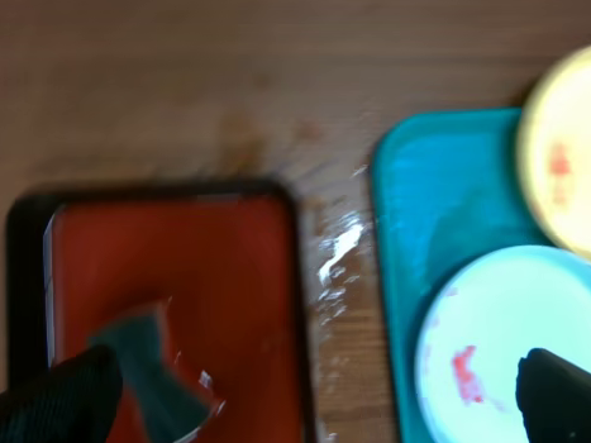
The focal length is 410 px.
When the surface at (129, 347) and the surface at (486, 208) are compared by camera distance, the farther is the surface at (486, 208).
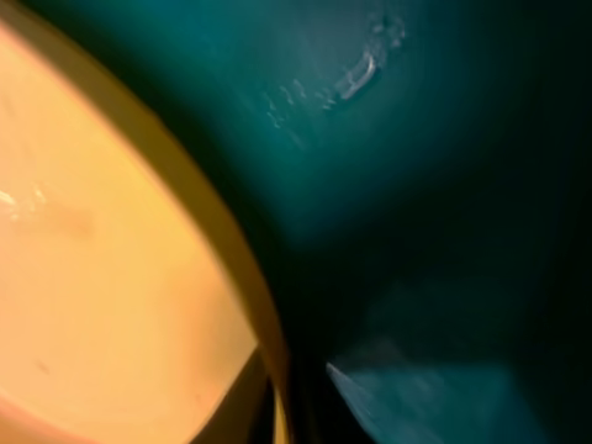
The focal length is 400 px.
When the surface at (80, 116) and the surface at (16, 338) are compared by camera distance, the farther is the surface at (16, 338).
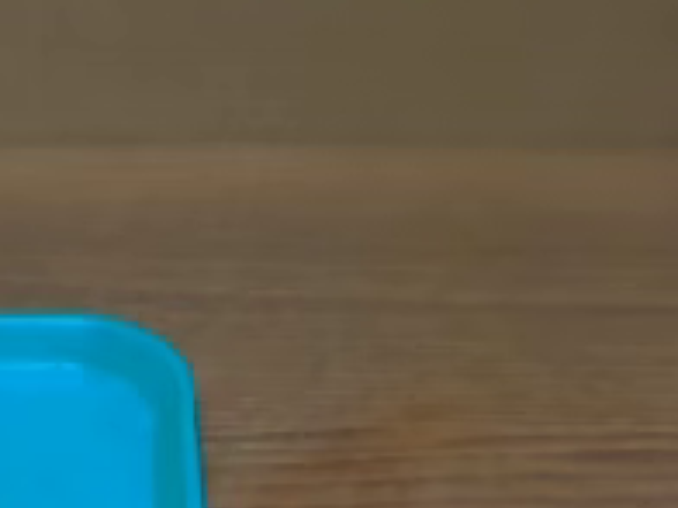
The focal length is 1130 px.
When the surface at (264, 184) and the surface at (212, 450) are compared by camera distance, the farther is the surface at (264, 184).
